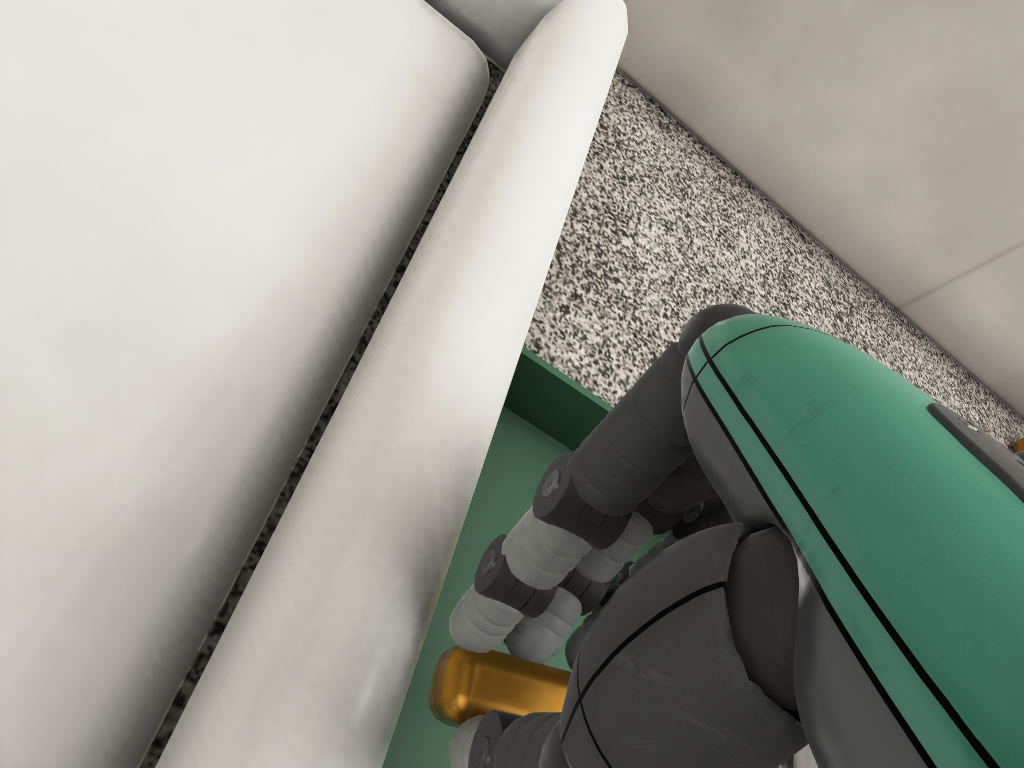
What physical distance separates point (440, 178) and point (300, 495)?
16.5 centimetres

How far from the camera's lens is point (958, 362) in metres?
0.568

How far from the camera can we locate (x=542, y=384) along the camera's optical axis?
0.285 m

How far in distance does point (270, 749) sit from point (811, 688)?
0.365ft

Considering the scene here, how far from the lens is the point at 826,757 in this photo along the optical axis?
0.262 feet

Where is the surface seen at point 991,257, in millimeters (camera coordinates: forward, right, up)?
(496, 304, 80)

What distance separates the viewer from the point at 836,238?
1.687ft

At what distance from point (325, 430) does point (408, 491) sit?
55mm

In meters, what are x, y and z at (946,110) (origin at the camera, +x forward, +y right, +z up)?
(0.434, 0.241, 0.152)

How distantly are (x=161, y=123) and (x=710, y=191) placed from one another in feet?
1.059

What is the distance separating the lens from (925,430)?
0.098 m

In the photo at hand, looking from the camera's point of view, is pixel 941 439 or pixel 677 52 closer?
pixel 941 439

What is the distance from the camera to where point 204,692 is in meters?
0.176

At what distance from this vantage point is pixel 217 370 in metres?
0.224

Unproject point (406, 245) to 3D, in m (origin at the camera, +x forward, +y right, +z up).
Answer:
(0.302, -0.041, 0.053)

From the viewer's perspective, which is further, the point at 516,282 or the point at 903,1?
the point at 903,1

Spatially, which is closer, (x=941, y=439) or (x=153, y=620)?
(x=941, y=439)

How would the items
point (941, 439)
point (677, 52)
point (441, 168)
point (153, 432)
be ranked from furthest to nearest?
point (677, 52) > point (441, 168) > point (153, 432) > point (941, 439)

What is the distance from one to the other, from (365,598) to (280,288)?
11.4cm

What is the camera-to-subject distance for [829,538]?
0.088 m

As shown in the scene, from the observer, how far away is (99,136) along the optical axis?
0.233 m

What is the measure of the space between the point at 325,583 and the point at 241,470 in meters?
0.058

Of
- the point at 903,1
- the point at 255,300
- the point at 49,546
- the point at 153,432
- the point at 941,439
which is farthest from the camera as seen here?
the point at 903,1
